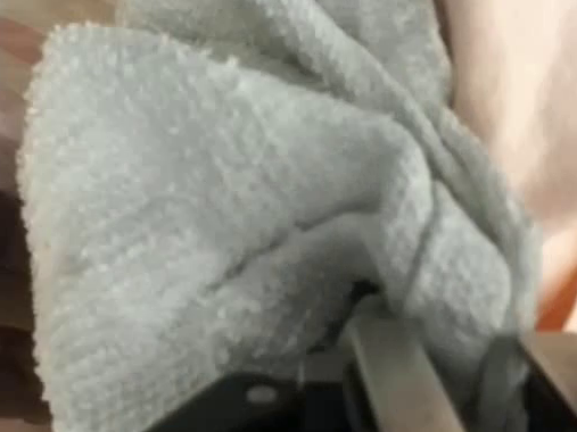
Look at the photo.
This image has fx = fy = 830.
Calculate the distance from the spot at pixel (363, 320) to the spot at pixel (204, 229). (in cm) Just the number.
3

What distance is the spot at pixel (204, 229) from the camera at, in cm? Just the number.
14

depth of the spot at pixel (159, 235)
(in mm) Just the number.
145

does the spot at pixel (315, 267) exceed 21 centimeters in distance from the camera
no

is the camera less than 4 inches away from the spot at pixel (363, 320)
no

